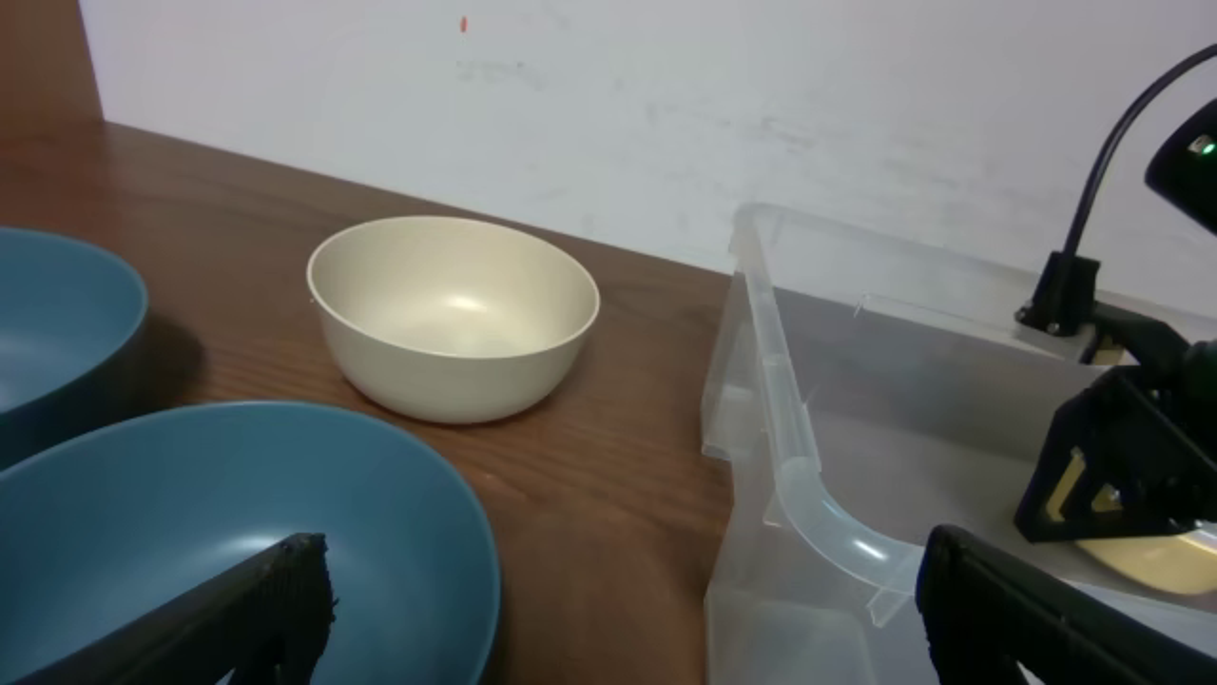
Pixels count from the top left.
> What distance is the blue bowl at 149,503 from the camera at? Answer in a sentence.
The depth at the blue bowl at 149,503 is 241 millimetres.
> Edge to edge, how wide is the cream bowl at 459,303? Answer in a sentence.
Width-wise, the cream bowl at 459,303 comes in at 148 millimetres.
> Please report the distance between the lens and the cream bowl at 459,303. Answer in a sentence.
The cream bowl at 459,303 sits 439 millimetres from the camera.
